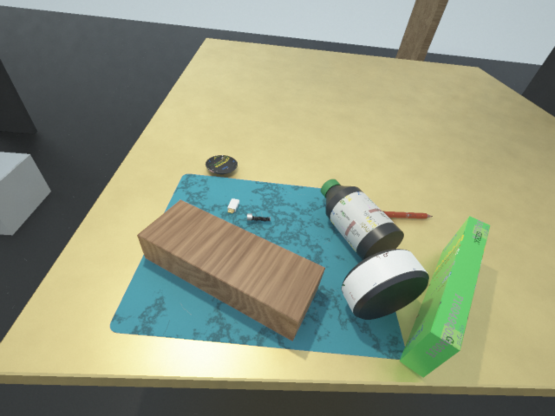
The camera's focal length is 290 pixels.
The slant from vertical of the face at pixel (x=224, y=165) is 89°.
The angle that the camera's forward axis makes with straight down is 47°.
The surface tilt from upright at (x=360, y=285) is 27°.
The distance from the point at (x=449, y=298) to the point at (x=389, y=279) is 0.06 metres.
